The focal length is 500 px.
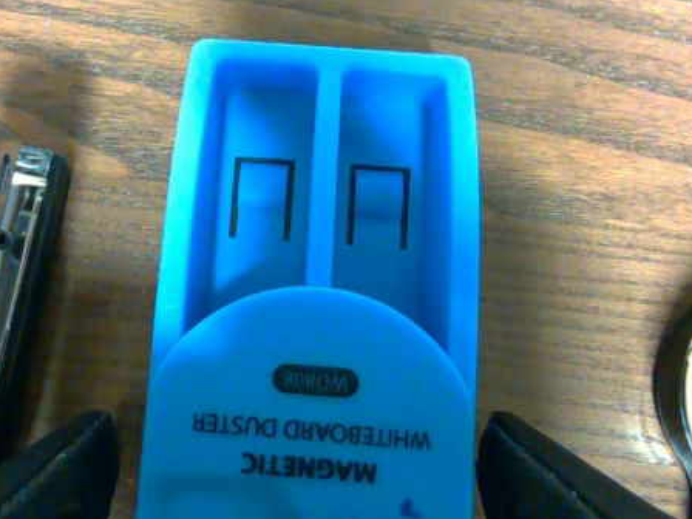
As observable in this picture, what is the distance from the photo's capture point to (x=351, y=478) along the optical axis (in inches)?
2.88

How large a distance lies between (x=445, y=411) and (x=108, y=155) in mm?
84

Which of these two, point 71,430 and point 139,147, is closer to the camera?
point 71,430

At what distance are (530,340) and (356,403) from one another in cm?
4.9

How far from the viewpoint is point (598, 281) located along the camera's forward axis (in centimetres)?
11.1

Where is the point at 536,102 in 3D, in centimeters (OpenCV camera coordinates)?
(4.2, -3.5, 11.6)

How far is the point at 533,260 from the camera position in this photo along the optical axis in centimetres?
11.0

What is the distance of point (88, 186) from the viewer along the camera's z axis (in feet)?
0.334

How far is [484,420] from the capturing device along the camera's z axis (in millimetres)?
104

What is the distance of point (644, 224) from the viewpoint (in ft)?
0.375

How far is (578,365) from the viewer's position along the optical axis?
0.108m

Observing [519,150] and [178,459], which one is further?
[519,150]

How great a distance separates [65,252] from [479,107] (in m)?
0.095

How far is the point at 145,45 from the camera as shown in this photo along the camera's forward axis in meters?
0.108

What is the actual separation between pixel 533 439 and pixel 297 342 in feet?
0.136

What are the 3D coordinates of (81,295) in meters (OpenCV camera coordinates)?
(-0.055, 0.008, 0.098)

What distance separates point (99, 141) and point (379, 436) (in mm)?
83

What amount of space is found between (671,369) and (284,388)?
81 mm

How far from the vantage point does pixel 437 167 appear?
9.1 cm

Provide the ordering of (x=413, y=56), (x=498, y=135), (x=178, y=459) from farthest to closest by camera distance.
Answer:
1. (x=498, y=135)
2. (x=413, y=56)
3. (x=178, y=459)

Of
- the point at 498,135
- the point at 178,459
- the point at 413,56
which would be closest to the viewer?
the point at 178,459

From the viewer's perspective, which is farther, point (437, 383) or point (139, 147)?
point (139, 147)

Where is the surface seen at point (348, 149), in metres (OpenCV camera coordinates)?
(0.000, -0.021, 0.096)
